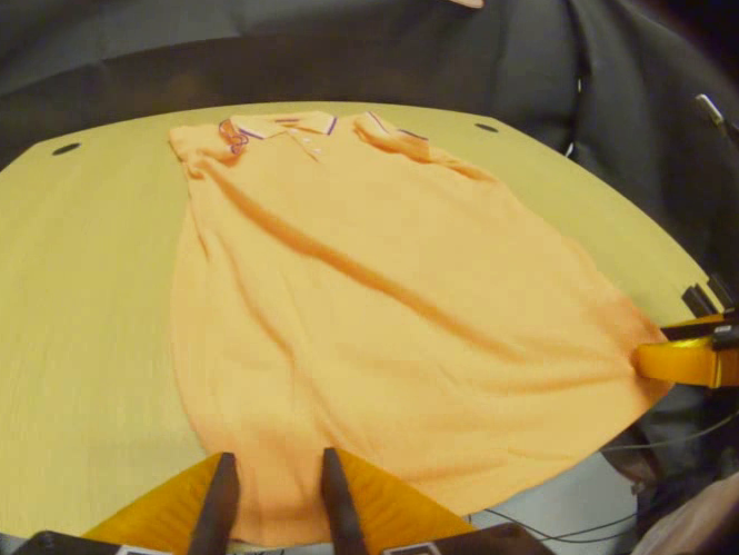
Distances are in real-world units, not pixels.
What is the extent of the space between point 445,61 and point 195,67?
0.580 m

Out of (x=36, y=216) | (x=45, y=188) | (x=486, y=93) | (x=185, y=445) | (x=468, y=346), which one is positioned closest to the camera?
(x=185, y=445)

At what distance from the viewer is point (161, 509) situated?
0.071 meters

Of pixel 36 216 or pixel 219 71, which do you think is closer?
pixel 36 216

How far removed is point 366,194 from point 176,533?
0.342 meters

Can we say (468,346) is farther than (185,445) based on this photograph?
Yes

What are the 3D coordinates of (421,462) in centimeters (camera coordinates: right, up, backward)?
(3.1, -9.9, -15.1)

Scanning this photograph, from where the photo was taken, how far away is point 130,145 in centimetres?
45.0

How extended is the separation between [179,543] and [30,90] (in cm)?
98.1

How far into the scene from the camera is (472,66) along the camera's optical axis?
2.417 feet

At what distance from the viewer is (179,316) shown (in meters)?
0.196

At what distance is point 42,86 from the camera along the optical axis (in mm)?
430

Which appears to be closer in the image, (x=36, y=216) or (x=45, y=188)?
(x=36, y=216)

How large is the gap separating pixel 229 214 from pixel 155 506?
271 mm

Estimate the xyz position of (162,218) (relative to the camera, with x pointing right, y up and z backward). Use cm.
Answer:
(-18.6, 6.6, -28.3)

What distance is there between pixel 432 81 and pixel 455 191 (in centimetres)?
58.0

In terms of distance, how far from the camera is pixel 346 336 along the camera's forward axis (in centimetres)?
20.4

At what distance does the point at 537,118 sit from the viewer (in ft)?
2.867

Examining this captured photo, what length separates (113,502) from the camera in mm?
99

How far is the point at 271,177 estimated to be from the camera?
1.158 ft

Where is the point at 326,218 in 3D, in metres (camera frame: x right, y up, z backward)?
(-0.035, 0.057, -0.299)

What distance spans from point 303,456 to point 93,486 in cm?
10.7

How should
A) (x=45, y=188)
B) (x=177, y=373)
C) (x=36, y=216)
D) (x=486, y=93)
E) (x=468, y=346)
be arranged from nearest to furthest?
(x=177, y=373), (x=468, y=346), (x=36, y=216), (x=45, y=188), (x=486, y=93)
